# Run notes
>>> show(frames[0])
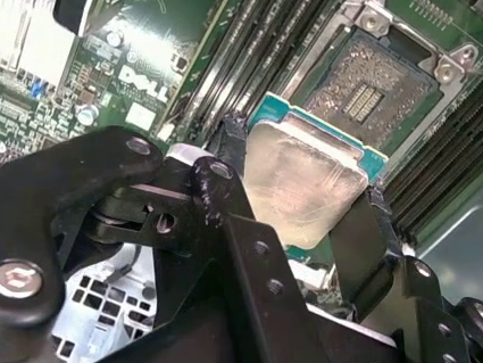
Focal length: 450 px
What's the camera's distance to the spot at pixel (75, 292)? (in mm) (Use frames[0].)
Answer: 308 millimeters
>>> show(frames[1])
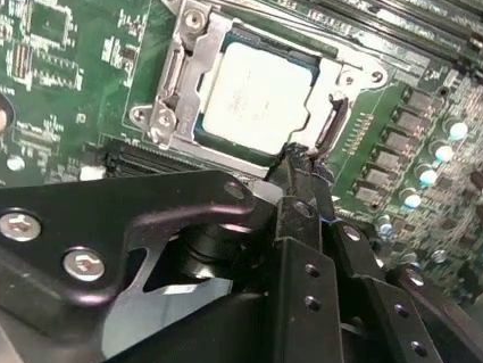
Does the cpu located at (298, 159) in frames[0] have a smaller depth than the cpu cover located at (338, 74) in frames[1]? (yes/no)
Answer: yes
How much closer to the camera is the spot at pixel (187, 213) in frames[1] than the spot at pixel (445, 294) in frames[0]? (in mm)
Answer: 148 millimeters
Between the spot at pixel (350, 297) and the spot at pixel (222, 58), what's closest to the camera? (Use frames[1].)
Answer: the spot at pixel (350, 297)
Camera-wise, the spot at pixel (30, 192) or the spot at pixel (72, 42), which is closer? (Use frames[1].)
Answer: the spot at pixel (30, 192)
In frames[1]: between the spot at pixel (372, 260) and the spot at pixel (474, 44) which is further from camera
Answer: the spot at pixel (474, 44)
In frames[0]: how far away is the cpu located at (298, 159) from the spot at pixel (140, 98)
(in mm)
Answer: 127 millimeters
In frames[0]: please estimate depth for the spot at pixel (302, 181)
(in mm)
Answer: 144 millimeters
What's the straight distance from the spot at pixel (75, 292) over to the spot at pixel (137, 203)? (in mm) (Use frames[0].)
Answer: 235 millimeters
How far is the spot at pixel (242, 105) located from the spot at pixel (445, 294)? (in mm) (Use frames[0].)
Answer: 153 millimeters
